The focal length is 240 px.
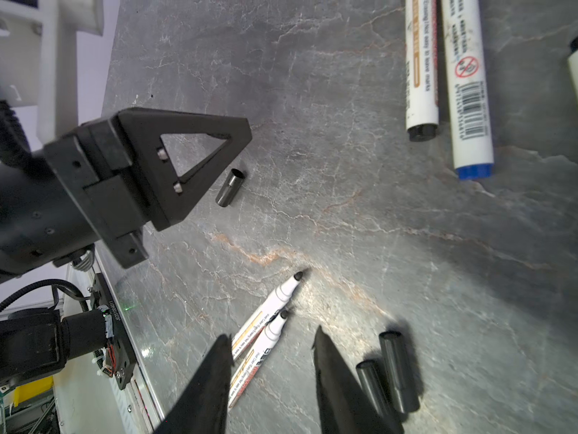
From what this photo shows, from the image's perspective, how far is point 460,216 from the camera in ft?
0.42

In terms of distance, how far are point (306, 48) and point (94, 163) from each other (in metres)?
0.16

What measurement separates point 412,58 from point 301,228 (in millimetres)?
115

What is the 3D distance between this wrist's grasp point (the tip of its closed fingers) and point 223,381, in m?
0.02

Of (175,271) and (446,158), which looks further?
(175,271)

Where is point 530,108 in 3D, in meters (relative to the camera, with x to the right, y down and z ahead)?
(0.105, -0.045, 0.113)

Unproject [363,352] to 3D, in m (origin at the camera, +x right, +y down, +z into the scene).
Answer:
(0.046, 0.079, 0.159)

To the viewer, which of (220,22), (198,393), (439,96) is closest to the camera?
(198,393)

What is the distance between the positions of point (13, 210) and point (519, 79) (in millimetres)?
248

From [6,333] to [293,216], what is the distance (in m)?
0.41

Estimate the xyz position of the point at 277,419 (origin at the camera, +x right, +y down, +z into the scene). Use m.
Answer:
(-0.010, 0.152, 0.200)

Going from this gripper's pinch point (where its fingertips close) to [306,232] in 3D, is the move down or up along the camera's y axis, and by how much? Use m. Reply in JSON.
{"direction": "up", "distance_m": 0.037}

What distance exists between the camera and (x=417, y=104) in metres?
0.13

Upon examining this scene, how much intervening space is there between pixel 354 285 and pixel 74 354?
442 mm

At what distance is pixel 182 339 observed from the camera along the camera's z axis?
282 mm

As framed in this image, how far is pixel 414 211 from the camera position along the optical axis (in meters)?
0.14

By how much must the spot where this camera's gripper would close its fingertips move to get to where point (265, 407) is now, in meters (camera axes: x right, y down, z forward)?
(-0.013, 0.101, 0.112)

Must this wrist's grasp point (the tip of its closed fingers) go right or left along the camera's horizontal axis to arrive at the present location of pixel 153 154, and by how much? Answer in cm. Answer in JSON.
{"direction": "left", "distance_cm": 6.9}

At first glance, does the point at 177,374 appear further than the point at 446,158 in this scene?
Yes

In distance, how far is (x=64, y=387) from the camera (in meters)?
0.61

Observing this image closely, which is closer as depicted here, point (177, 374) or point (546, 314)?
point (546, 314)

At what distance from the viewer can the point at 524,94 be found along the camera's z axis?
4.48 inches

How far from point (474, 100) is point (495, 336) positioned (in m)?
0.10

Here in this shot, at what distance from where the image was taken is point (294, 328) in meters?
0.19

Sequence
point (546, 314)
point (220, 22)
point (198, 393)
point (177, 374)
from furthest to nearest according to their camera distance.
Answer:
1. point (177, 374)
2. point (220, 22)
3. point (546, 314)
4. point (198, 393)

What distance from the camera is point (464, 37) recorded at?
0.12 metres

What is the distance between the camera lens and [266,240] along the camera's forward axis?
20.4 centimetres
